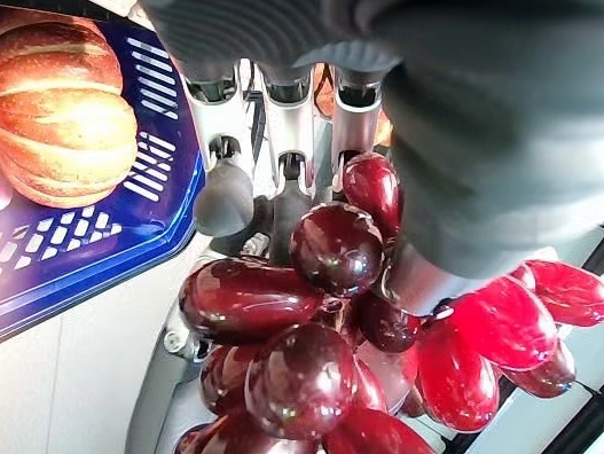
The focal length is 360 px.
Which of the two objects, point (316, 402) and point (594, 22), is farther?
point (316, 402)

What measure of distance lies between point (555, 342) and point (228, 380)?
0.093 m

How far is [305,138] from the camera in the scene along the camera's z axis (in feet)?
0.503

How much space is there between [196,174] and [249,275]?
438 mm

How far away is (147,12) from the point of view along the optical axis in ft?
0.247

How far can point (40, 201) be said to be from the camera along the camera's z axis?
15.89 inches

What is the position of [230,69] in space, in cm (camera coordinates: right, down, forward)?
(-2.0, -4.3, 10.4)

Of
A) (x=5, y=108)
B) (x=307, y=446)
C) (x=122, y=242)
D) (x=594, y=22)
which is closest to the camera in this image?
(x=594, y=22)

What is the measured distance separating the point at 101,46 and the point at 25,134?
0.364 ft

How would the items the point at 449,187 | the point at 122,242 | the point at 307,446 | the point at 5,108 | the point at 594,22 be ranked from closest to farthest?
1. the point at 594,22
2. the point at 449,187
3. the point at 307,446
4. the point at 5,108
5. the point at 122,242

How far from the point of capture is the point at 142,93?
466 mm

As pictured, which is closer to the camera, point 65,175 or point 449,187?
point 449,187

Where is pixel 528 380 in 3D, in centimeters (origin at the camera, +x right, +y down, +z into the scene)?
(7.0, 4.7, 10.4)

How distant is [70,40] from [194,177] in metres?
0.193

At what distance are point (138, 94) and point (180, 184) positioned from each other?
11.6cm

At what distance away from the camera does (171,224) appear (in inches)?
19.93

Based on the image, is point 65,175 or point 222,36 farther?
point 65,175

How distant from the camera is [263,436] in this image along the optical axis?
0.080 meters

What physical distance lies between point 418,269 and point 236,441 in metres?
0.058

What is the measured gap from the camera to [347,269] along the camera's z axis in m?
0.088

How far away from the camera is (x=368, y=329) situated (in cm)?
10.5

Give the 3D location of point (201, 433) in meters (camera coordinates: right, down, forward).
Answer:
(-0.025, 0.052, 0.088)

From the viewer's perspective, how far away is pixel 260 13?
66mm
